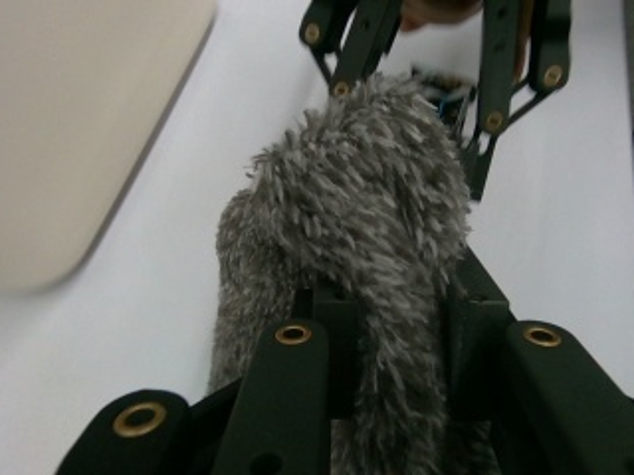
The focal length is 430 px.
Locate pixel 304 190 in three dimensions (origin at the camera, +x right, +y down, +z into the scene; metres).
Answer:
(-0.003, -0.010, 0.093)

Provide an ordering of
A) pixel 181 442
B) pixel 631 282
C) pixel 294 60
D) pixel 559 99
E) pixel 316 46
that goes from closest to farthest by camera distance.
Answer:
pixel 181 442 < pixel 316 46 < pixel 631 282 < pixel 559 99 < pixel 294 60

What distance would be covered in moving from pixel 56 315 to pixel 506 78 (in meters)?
0.251

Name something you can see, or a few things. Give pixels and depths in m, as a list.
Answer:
- grey fuzzy plush (369, 198): 0.090 m

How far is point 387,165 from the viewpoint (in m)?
0.093

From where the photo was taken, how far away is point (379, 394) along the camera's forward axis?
81mm

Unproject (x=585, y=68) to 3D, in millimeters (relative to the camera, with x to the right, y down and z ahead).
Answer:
(173, -109, 262)

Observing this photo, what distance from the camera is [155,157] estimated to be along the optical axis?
280mm

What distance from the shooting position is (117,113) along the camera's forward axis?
0.806 ft

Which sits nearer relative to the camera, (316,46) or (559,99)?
(316,46)

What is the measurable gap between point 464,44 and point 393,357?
10.52 inches

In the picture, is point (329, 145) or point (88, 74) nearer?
point (329, 145)

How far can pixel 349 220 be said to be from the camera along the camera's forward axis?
8.8 cm

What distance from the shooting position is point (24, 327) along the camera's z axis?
246mm

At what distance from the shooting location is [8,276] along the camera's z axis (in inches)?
8.53

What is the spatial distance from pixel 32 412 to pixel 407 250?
0.752ft

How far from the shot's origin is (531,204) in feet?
0.761

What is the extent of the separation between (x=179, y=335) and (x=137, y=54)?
6.23 inches
